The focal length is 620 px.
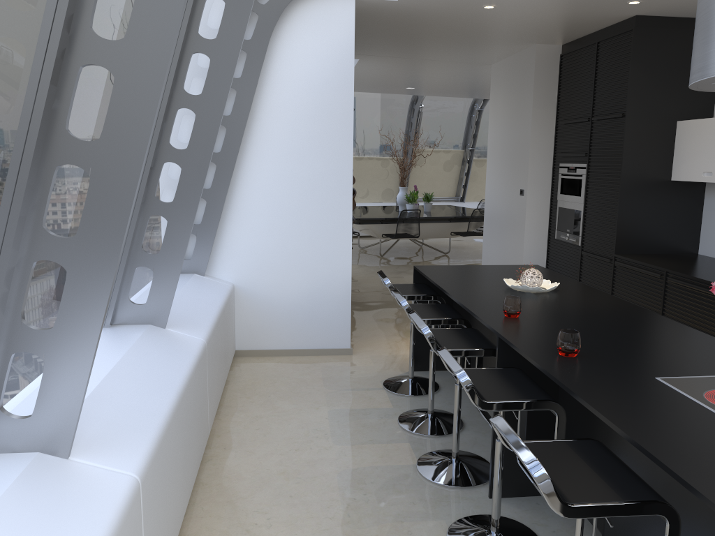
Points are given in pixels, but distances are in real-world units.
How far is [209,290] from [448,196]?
1049 centimetres

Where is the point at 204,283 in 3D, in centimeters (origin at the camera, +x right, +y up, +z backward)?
(-119, -12, -482)

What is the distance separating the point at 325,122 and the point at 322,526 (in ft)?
10.5

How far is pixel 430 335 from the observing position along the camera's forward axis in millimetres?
3025

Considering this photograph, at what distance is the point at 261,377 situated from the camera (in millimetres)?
4761

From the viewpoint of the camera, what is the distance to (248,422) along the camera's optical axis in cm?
394

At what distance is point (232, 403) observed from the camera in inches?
167

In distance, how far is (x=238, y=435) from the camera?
12.3 ft

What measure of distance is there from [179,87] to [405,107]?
10.4 m

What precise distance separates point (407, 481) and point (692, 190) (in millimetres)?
4024

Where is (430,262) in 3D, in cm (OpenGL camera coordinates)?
(122, 10, -1033)

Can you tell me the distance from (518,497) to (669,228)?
11.6 feet

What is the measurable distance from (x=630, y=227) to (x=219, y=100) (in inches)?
155

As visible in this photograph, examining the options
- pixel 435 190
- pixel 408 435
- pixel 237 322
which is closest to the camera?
pixel 408 435

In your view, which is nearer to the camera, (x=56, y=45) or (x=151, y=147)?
(x=56, y=45)

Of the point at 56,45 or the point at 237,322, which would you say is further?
the point at 237,322

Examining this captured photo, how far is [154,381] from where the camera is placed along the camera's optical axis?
2752mm

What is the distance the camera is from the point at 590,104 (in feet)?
19.7

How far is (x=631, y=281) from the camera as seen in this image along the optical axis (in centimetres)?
532

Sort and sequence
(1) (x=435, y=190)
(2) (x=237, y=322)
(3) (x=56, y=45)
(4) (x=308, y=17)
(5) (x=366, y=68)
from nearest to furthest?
(3) (x=56, y=45)
(4) (x=308, y=17)
(2) (x=237, y=322)
(5) (x=366, y=68)
(1) (x=435, y=190)

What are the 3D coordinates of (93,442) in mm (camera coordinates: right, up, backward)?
(-898, -596, -2110)

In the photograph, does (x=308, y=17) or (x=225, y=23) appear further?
(x=308, y=17)

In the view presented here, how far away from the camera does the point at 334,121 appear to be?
16.4ft
